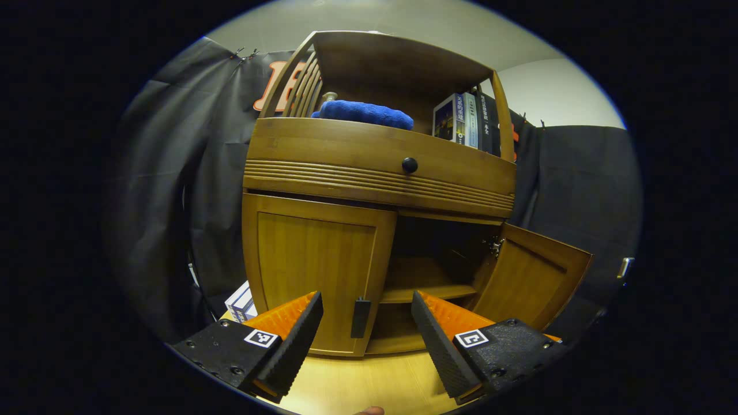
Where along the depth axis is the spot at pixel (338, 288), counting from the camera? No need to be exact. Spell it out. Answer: thirty-two centimetres
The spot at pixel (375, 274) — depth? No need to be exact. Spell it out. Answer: thirty-two centimetres
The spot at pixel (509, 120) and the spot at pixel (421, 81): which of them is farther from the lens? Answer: the spot at pixel (421, 81)
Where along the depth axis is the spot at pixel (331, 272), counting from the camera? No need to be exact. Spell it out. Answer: thirty-one centimetres
